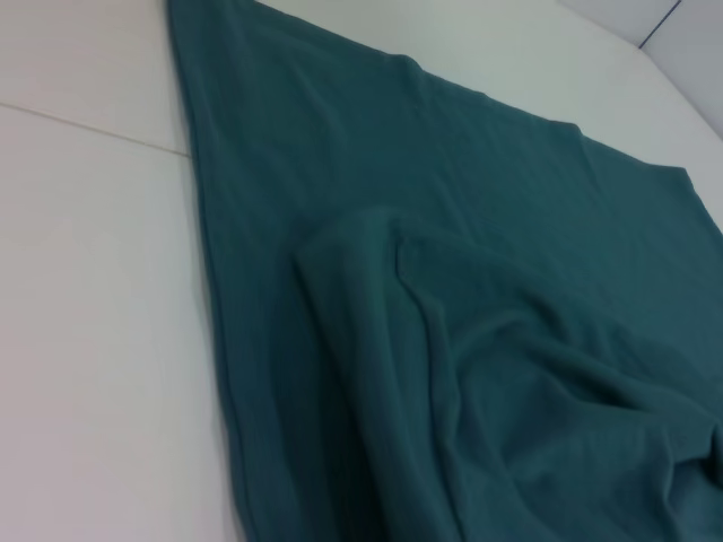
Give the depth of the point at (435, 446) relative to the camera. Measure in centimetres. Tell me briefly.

From the viewpoint of this photo, the point at (435, 446) is 26.4 centimetres away.

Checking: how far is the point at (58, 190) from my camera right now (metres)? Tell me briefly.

The depth of the point at (58, 190) is 0.260 metres.

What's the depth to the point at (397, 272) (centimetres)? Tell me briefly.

The point at (397, 272) appears at a camera distance of 33.0 centimetres.

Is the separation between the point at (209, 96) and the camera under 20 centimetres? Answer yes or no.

No

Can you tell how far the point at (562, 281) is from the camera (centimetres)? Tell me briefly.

From where the picture was taken, the point at (562, 281) is about 41.1 centimetres away.

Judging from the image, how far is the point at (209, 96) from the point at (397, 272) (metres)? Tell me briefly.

The Euclidean distance from the point at (209, 96) to the point at (397, 272) measures 0.132 metres.

